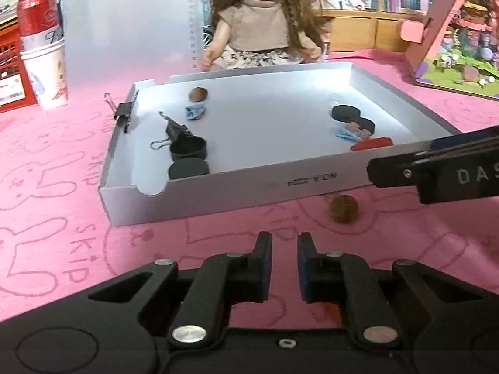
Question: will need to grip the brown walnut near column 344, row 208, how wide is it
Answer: 2.2 centimetres

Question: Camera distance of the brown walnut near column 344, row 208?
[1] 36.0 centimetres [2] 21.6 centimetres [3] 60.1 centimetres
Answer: [2]

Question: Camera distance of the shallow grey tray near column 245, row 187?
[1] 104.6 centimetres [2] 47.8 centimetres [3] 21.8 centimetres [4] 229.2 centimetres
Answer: [3]

